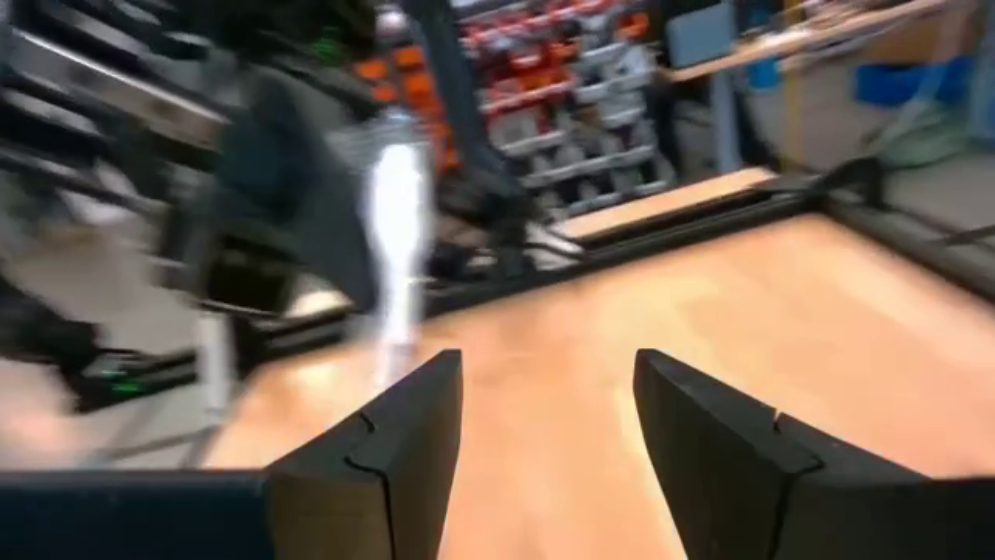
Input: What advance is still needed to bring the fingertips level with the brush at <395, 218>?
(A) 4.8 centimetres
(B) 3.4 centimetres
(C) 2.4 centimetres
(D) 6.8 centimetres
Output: A
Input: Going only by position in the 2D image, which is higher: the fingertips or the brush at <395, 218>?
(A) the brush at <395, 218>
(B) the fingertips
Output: A
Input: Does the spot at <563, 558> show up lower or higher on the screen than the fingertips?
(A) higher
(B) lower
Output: B
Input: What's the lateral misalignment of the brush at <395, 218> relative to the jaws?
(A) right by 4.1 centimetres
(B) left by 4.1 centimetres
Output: B
